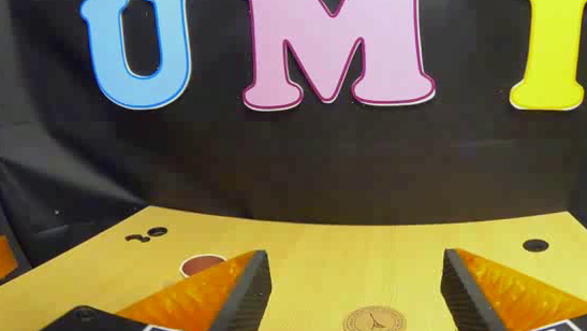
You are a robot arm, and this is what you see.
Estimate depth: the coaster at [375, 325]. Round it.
45 centimeters
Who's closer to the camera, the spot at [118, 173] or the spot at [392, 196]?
The spot at [392, 196]
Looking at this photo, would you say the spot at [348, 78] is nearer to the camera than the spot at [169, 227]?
Yes
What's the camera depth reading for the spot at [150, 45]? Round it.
65 centimeters
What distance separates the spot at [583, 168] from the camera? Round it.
54 centimeters
